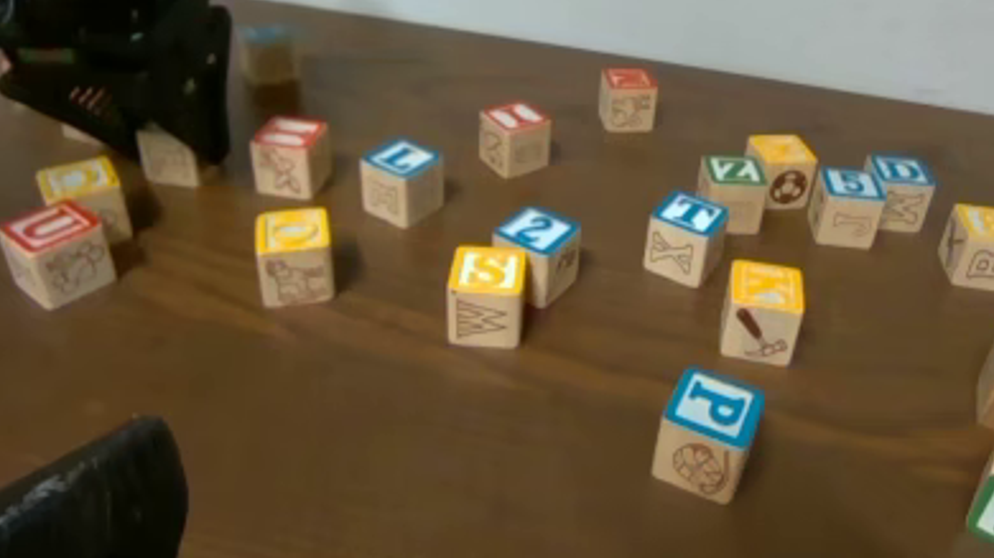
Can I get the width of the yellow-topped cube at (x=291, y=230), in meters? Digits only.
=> 0.029
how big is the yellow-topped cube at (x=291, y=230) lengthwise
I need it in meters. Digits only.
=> 0.041
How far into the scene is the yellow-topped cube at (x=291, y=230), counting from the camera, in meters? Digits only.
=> 0.355
